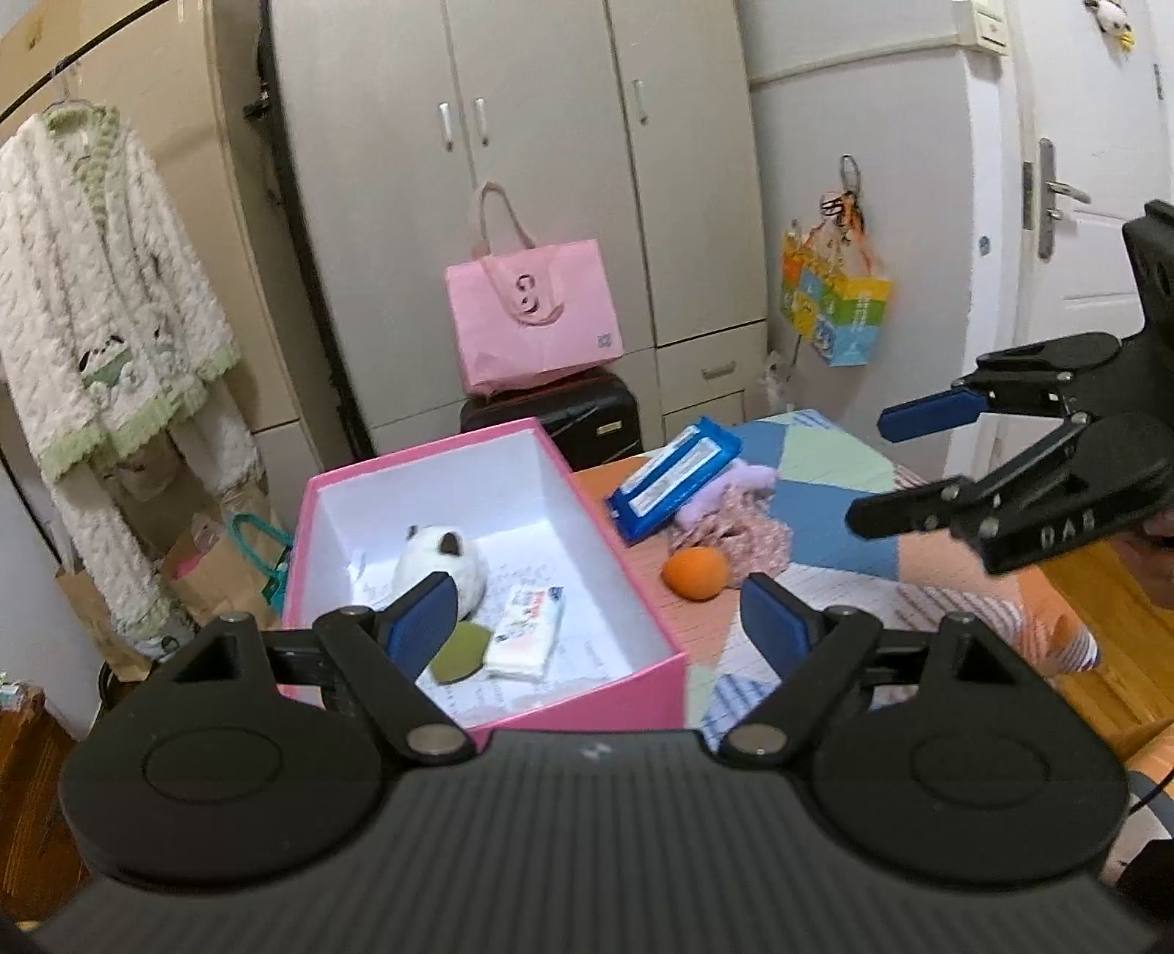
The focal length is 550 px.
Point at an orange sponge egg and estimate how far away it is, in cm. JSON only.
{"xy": [695, 574], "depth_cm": 39.9}
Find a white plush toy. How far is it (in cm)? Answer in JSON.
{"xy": [434, 548], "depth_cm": 39.0}
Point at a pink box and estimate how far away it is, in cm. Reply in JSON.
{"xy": [503, 485], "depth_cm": 49.1}
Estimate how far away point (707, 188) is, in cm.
118.9
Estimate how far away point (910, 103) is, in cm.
70.5
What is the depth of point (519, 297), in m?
1.055
